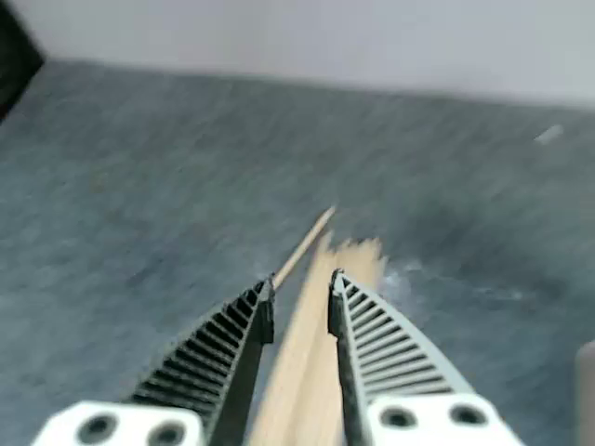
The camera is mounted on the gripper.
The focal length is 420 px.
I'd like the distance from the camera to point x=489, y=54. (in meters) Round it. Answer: 0.38 meters
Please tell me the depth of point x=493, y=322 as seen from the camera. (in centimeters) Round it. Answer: 30 centimeters
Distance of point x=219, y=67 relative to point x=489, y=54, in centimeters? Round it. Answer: 27 centimeters
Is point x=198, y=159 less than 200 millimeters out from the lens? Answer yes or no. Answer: no
